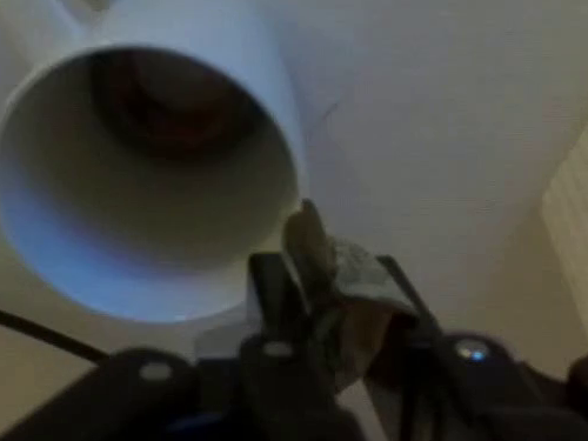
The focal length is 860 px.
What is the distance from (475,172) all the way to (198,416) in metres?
0.228

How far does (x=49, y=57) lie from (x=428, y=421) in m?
0.124

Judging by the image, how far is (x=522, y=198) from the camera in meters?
0.334

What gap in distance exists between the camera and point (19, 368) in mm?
381

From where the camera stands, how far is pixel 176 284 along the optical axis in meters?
0.236

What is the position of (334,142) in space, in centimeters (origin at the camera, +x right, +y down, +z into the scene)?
(1.4, -2.9, 32.3)

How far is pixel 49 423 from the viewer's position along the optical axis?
106 mm

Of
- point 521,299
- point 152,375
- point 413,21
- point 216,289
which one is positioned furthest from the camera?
point 521,299

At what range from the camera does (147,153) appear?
288mm

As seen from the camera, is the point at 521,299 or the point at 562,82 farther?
the point at 521,299

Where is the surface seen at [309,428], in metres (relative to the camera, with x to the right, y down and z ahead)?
(0.002, 0.024, 0.103)

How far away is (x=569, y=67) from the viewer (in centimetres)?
30.8

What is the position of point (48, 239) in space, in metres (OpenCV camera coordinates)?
(-0.067, 0.005, 0.228)

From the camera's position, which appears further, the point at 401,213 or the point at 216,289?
the point at 401,213

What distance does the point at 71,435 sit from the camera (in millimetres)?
103

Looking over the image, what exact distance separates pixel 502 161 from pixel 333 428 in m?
0.238

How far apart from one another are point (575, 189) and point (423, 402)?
19.2 cm

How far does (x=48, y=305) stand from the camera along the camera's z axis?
36.1 cm

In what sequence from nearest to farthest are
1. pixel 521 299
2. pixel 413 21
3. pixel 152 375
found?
pixel 152 375, pixel 413 21, pixel 521 299

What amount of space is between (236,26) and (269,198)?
0.049m

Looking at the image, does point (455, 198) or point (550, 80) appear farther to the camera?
point (455, 198)

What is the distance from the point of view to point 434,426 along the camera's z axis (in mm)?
131

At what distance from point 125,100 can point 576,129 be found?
159 millimetres
